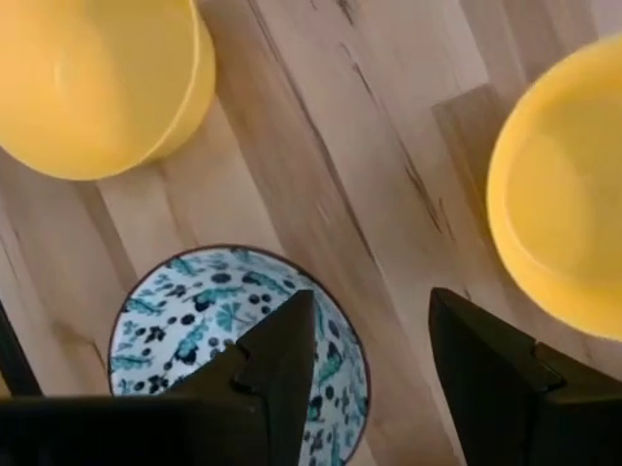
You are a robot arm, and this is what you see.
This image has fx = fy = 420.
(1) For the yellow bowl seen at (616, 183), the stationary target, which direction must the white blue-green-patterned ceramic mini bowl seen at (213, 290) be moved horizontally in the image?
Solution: Right
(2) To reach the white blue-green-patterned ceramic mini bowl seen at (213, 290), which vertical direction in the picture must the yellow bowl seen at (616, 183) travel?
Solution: Down
